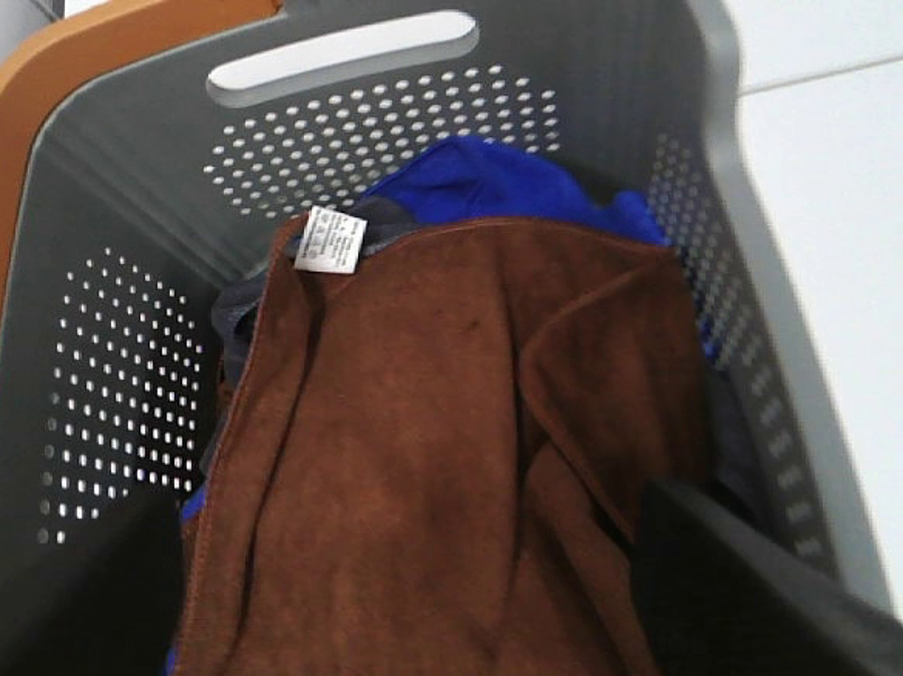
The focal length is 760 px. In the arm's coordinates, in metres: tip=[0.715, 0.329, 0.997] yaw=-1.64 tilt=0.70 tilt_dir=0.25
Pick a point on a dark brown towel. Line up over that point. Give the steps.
Dark brown towel: pixel (440, 510)
Where the gripper would land: (504, 555)
Error right in the picture ~ -0.023 m
Error up in the picture ~ 0.015 m
Picture right, in the arm's axes = (cos(yaw), sin(yaw)) = (cos(-1.64), sin(-1.64)) = (-0.069, -0.998)
Picture up, in the arm's axes = (-sin(yaw), cos(yaw)) = (0.998, -0.069)
Move = error right * picture right + error up * picture up = -0.023 * (-0.069, -0.998) + 0.015 * (0.998, -0.069) = (0.017, 0.022) m
New position = tip + move = (0.715, 0.329) + (0.017, 0.022) = (0.732, 0.351) m
Distance to move = sqrt(0.017**2 + 0.022**2) = 0.028 m
Lined up to begin with (within 0.02 m)? 0.028 >= 0.02, so no
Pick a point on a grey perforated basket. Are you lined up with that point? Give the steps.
Grey perforated basket: pixel (116, 386)
Where the gripper would land: (504, 555)
Error right in the picture ~ -0.168 m
Error up in the picture ~ 0.070 m
Picture right, in the arm's axes = (cos(yaw), sin(yaw)) = (cos(-1.64), sin(-1.64)) = (-0.069, -0.998)
Picture up, in the arm's axes = (-sin(yaw), cos(yaw)) = (0.998, -0.069)
Move = error right * picture right + error up * picture up = -0.168 * (-0.069, -0.998) + 0.070 * (0.998, -0.069) = (0.081, 0.163) m
New position = tip + move = (0.715, 0.329) + (0.081, 0.163) = (0.796, 0.492) m
Distance to move = sqrt(0.081**2 + 0.163**2) = 0.182 m
Lined up (within 0.02 m)? 0.182 >= 0.02, so no
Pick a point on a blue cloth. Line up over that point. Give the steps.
Blue cloth: pixel (471, 178)
Where the gripper would land: (504, 555)
Error right in the picture ~ -0.018 m
Error up in the picture ~ 0.178 m
Picture right, in the arm's axes = (cos(yaw), sin(yaw)) = (cos(-1.64), sin(-1.64)) = (-0.069, -0.998)
Picture up, in the arm's axes = (-sin(yaw), cos(yaw)) = (0.998, -0.069)
Move = error right * picture right + error up * picture up = -0.018 * (-0.069, -0.998) + 0.178 * (0.998, -0.069) = (0.179, 0.006) m
New position = tip + move = (0.715, 0.329) + (0.179, 0.006) = (0.894, 0.335) m
Distance to move = sqrt(0.179**2 + 0.006**2) = 0.179 m
Lined up to begin with (within 0.02 m)? 0.179 >= 0.02, so no
